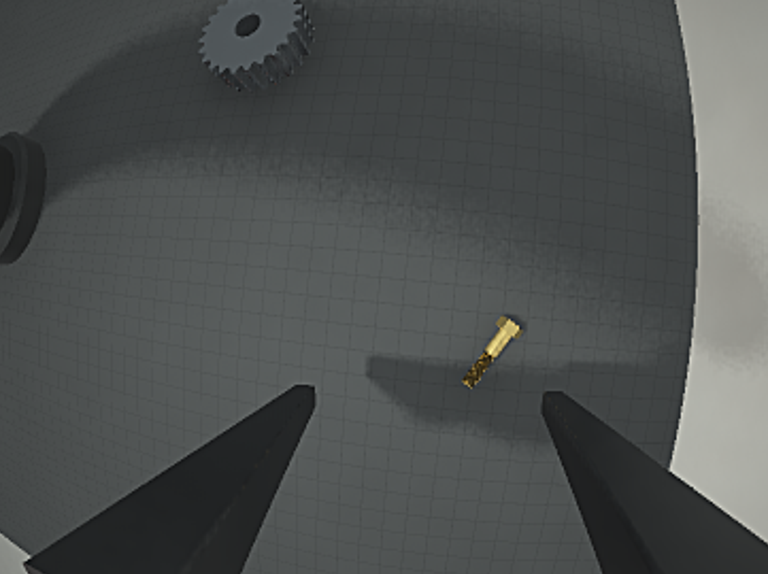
the gear L/R of the fingertips: Left.
sideways offset of the spot at pixel (501, 239) from fingertips: Right 3 centimeters.
the gear forward offset from the jaw tips along the tool axis: 5 centimeters.
fingertip-to-bolt distance: 4 centimeters.
the spot at pixel (258, 279) left-right relation to gripper: Left.
the gear vertical offset from gripper line, end-effector frame: Up 14 centimeters.
